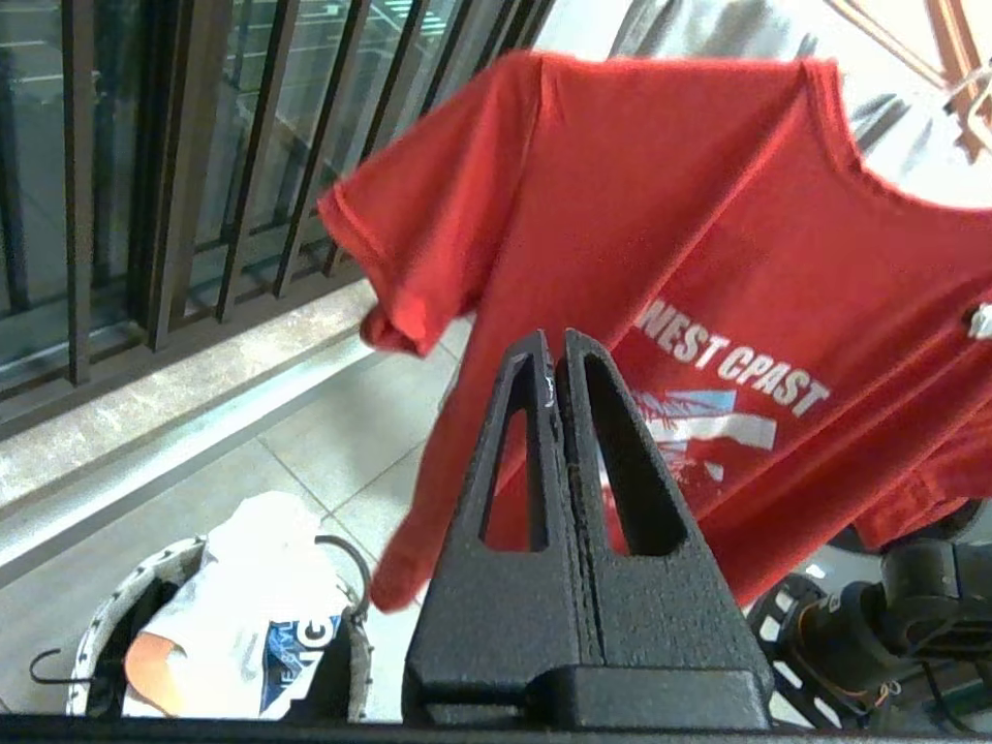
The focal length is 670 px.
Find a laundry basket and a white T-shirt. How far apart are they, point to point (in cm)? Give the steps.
Laundry basket: pixel (130, 603), depth ≈ 89.2 cm
White T-shirt: pixel (264, 609), depth ≈ 88.8 cm
Gap across the image ≈ 18.2 cm
Depth gap = 89.2 - 88.8 = 0.4 cm
Distance = √(gap across the image² + depth gap²) = √(18.2² + 0.4²) = 18.2 cm
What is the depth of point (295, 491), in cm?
138.4
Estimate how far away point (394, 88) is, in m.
1.14
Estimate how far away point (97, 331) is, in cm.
103.0
